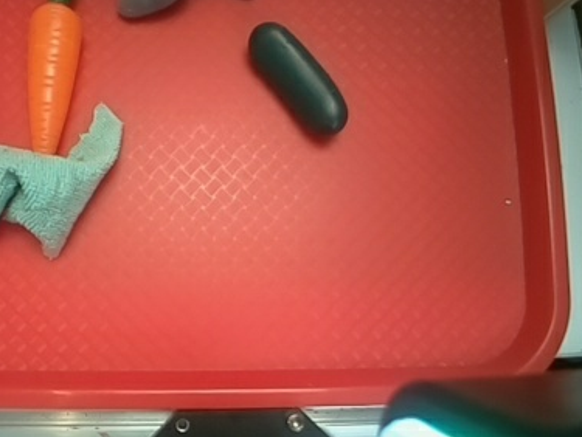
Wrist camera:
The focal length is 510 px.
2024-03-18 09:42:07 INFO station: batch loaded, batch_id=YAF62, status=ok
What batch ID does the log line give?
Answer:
The batch ID in the log line is YAF62.
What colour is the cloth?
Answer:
Light teal
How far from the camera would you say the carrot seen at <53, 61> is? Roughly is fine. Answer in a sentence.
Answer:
The carrot seen at <53, 61> sits about 27 centimetres away.
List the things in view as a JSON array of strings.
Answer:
["tray", "carrot", "cloth", "dark green oblong object", "grey object"]
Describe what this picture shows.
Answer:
A red tray seen from above holds an orange carrot, a light teal cloth and a dark green rounded oblong object, with part of a grey object at the top edge.
